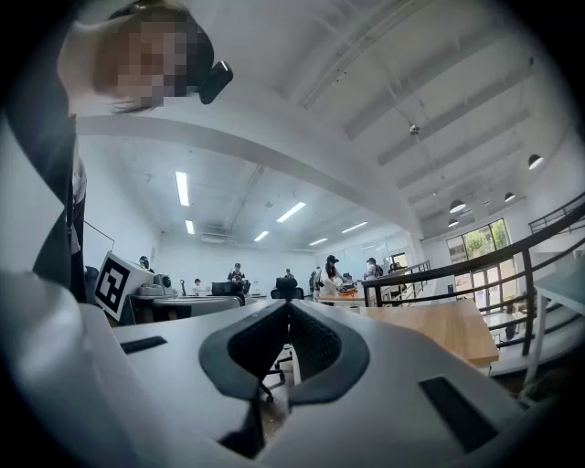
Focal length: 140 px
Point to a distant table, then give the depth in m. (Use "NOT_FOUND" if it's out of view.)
[337, 298], 2.06 m
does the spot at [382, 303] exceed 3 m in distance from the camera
nope
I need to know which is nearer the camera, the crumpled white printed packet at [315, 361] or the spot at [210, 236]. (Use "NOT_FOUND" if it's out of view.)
NOT_FOUND
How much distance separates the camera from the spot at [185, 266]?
Around 4.82 m.
